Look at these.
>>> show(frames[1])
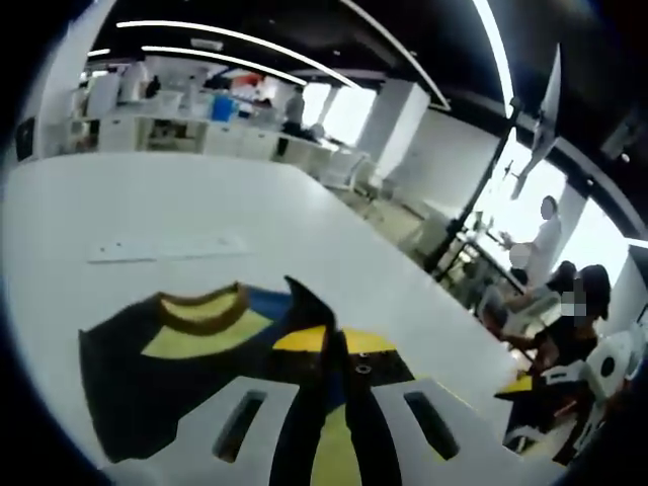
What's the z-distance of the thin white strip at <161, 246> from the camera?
0.27 m
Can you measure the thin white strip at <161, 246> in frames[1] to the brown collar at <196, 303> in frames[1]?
0.13 m
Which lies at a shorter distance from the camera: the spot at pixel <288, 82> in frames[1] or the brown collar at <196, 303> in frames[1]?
The brown collar at <196, 303> in frames[1]
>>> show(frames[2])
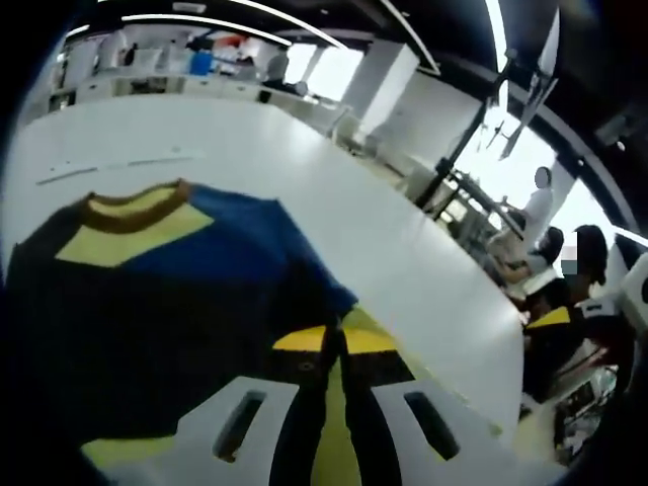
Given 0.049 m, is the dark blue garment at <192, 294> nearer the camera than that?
No
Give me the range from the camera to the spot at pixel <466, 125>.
3.18 m
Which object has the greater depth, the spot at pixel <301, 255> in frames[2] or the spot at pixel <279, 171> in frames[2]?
The spot at pixel <279, 171> in frames[2]
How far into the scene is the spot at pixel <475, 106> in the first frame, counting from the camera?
2.85 m
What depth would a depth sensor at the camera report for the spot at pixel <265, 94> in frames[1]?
4.83 m
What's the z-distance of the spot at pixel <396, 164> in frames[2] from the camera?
4.26 m
